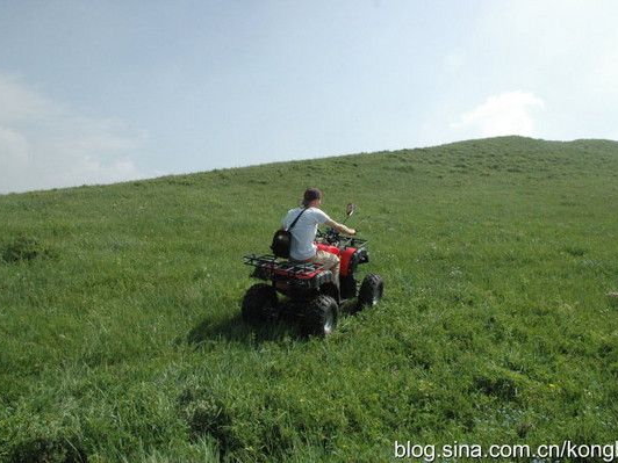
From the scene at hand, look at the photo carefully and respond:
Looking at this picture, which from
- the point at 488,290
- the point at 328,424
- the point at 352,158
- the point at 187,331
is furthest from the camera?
the point at 352,158

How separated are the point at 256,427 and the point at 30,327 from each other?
429cm

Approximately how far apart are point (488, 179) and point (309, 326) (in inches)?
1207

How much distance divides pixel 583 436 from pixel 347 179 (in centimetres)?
2808

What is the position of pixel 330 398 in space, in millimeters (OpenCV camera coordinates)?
(224, 1732, 4879)

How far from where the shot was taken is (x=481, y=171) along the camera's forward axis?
3677 centimetres

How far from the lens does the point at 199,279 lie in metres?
9.57

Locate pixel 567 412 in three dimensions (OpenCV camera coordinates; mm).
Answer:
(2606, 1827, 4696)

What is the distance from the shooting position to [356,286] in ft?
26.6

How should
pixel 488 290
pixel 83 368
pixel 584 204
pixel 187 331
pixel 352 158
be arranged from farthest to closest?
1. pixel 352 158
2. pixel 584 204
3. pixel 488 290
4. pixel 187 331
5. pixel 83 368

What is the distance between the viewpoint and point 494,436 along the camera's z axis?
4256mm

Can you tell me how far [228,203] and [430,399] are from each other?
16.5m

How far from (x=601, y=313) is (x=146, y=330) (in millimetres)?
7114

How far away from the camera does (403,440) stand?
14.2ft

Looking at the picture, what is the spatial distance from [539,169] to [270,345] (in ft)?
122

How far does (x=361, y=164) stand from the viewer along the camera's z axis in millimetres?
37228

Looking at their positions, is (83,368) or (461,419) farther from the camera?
(83,368)

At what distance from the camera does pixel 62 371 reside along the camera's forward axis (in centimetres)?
560

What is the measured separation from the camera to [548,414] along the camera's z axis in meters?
4.68

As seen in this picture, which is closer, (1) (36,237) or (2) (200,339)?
(2) (200,339)

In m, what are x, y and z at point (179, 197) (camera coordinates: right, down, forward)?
(-5.80, -1.51, 21.29)

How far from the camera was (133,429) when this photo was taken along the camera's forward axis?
447 cm

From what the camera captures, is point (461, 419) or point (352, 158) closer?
point (461, 419)
